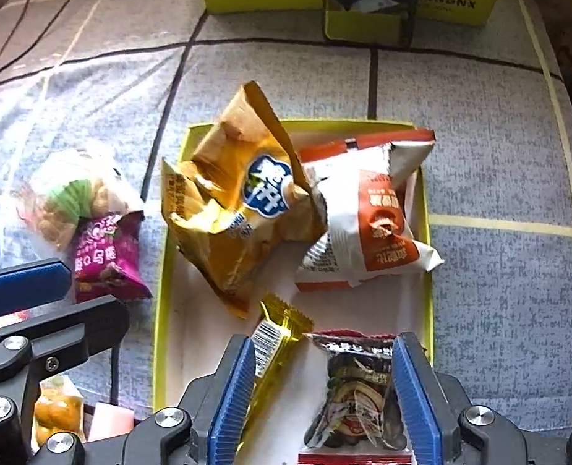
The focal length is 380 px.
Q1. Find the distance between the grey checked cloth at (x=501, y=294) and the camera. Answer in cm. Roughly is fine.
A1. 22 cm

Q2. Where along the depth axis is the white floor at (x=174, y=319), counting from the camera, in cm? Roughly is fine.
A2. 23 cm

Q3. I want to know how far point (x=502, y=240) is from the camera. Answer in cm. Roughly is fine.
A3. 23 cm

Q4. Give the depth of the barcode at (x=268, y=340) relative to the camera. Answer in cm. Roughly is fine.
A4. 20 cm

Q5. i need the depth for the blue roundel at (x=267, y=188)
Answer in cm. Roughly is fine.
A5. 20 cm

